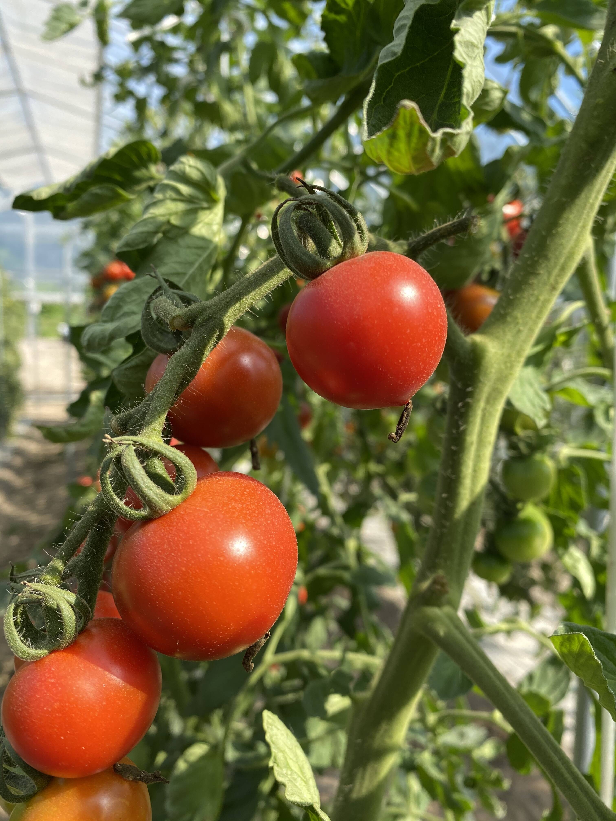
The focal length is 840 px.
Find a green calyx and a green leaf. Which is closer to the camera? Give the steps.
Green calyx: at (318, 232), depth ≈ 28.1 cm
Green leaf: at (166, 246), depth ≈ 36.2 cm
Compare the depths: 28.1 < 36.2
Closer to the camera: green calyx
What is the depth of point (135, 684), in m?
0.285
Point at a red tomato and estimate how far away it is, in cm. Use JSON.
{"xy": [207, 569], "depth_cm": 27.0}
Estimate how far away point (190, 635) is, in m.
0.273
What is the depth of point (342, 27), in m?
0.368
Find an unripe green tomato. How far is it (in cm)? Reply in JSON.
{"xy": [525, 535], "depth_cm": 56.6}
